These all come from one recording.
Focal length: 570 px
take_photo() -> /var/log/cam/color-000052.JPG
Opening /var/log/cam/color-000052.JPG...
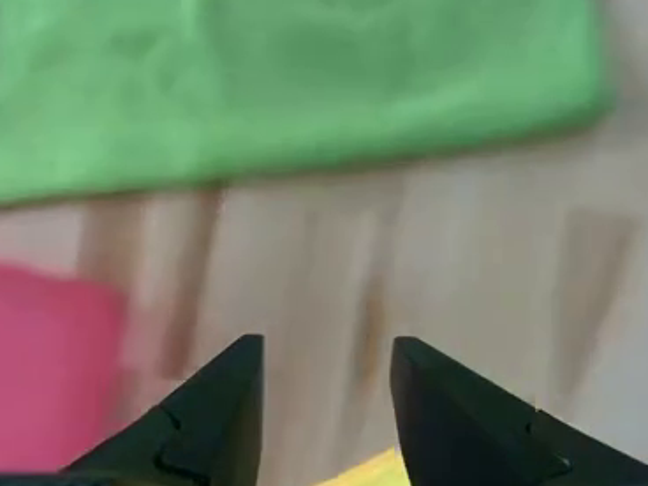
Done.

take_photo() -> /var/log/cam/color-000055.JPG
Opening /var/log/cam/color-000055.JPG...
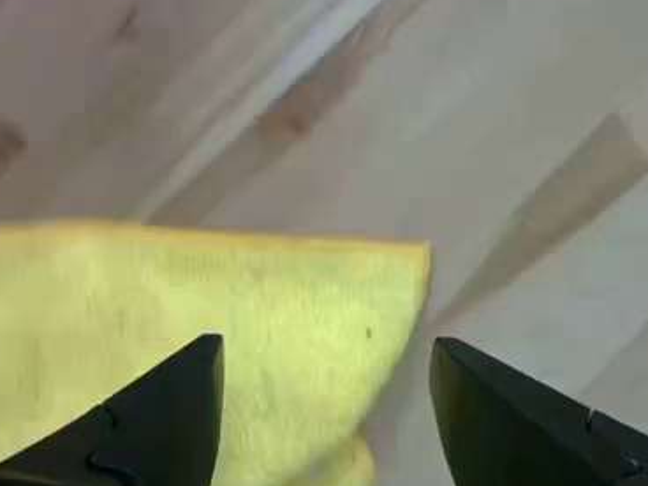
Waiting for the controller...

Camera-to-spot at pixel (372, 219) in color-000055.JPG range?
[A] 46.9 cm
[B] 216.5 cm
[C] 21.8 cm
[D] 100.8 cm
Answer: [C] 21.8 cm
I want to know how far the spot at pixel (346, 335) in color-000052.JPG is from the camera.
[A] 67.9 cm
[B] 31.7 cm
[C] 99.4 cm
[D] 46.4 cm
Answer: [B] 31.7 cm
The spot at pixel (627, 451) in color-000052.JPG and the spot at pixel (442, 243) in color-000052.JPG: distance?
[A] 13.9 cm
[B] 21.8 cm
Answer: [A] 13.9 cm
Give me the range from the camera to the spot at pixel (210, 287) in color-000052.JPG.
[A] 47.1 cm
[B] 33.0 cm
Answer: [B] 33.0 cm
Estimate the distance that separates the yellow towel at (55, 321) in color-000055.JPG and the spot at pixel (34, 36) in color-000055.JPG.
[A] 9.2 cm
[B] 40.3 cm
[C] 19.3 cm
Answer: [A] 9.2 cm
